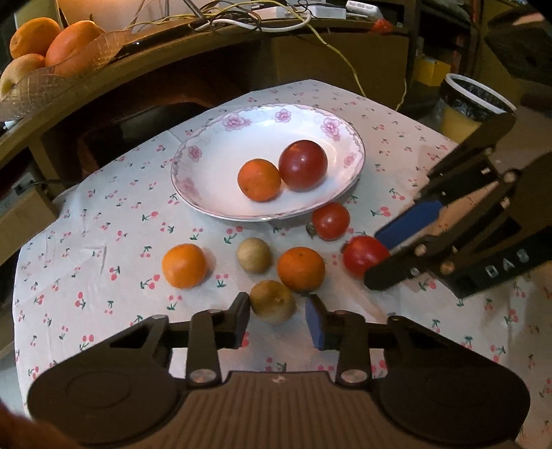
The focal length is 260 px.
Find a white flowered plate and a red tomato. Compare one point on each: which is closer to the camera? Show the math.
White flowered plate: at (207, 162), depth ≈ 25.5 cm
Red tomato: at (363, 251), depth ≈ 16.2 cm
Depths: 16.2 < 25.5
Answer: red tomato
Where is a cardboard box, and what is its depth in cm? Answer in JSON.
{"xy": [430, 70], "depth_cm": 76.4}
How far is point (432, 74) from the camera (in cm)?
76.7
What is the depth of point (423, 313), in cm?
15.5
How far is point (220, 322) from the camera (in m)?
0.109
